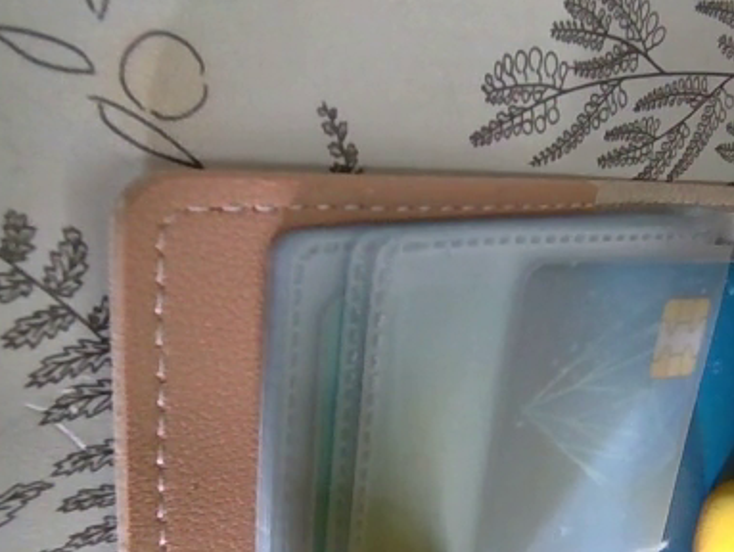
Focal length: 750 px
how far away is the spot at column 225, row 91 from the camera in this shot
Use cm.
7.1cm

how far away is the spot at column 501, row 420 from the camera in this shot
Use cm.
8.9cm

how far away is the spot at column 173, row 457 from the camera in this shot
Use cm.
7.4cm

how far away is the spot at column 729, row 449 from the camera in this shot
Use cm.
10.6cm

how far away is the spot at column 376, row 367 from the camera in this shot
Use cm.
7.9cm

